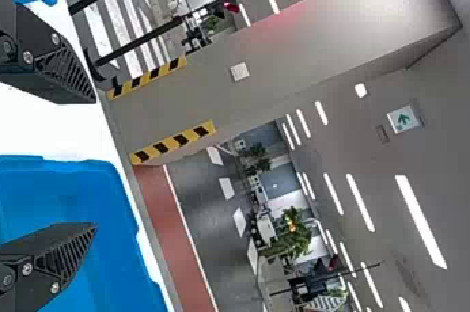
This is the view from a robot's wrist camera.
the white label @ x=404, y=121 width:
0.231 meters.
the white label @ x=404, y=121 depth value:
2.957 meters.
